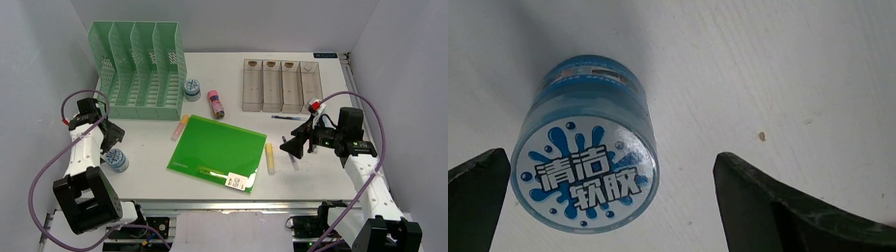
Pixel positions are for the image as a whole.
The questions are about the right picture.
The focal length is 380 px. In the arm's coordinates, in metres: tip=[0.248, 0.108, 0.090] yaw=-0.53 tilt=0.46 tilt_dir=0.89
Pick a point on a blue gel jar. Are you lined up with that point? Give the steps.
Blue gel jar: at (585, 176)
Going straight down, the gripper lands at: (609, 149)
Offset right in the picture ≈ -0.011 m
Offset up in the picture ≈ -0.013 m
Picture right, in the arm's axes = (cos(yaw), sin(yaw)) = (cos(-0.53), sin(-0.53)) = (0.863, -0.506)
Picture up, in the arm's axes = (-sin(yaw), cos(yaw)) = (0.506, 0.863)
Move = offset right × picture right + offset up × picture up = -0.011 × (0.863, -0.506) + (-0.013) × (0.506, 0.863) = (-0.016, -0.006) m
New position = tip + move = (0.248, 0.108) + (-0.016, -0.006) = (0.232, 0.102) m
Length of the move = √((-0.016)² + (-0.006)²) = 0.017 m
Lined up (within 0.02 m)? 0.017 < 0.02, so yes
